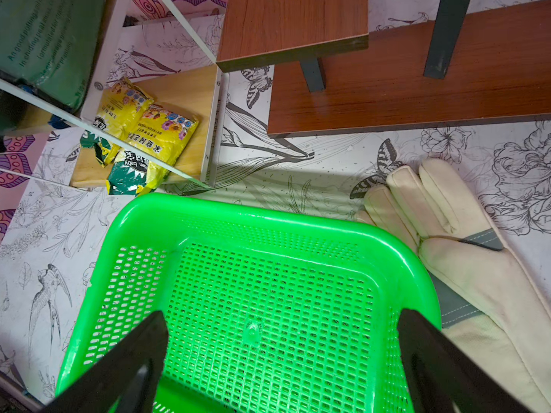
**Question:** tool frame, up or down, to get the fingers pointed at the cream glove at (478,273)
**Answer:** down

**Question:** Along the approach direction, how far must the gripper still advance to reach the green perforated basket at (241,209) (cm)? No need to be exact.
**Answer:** approximately 17 centimeters

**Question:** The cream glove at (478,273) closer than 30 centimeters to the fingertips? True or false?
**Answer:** true

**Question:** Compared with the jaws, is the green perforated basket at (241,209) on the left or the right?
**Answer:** left

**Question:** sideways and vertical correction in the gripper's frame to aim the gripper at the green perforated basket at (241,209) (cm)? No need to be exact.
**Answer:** 5 centimeters to the left, 6 centimeters down

